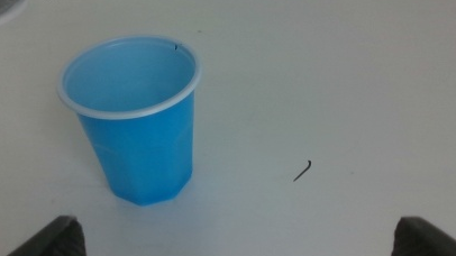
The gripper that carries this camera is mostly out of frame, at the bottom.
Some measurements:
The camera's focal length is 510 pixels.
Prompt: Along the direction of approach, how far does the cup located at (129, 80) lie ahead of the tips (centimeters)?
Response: around 18.3 centimeters

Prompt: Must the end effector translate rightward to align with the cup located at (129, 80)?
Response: no

